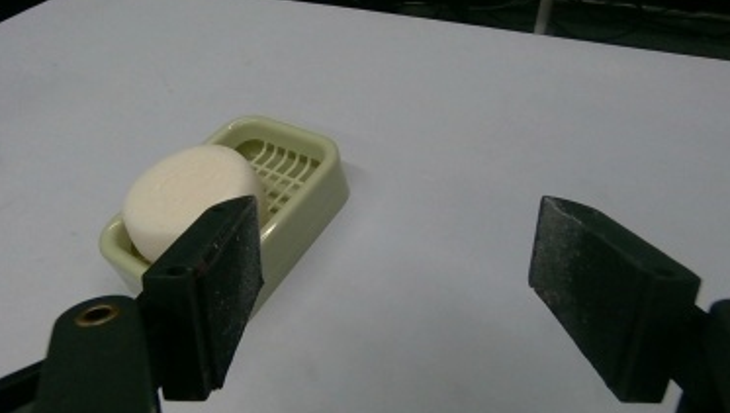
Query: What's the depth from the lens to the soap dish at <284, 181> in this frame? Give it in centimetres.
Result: 25.2
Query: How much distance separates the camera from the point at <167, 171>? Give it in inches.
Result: 8.3
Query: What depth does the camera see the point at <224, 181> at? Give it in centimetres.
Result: 20.2
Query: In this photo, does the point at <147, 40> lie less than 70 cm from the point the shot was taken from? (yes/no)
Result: yes
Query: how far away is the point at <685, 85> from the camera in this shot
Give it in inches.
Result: 11.6
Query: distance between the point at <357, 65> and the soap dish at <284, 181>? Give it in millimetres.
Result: 152
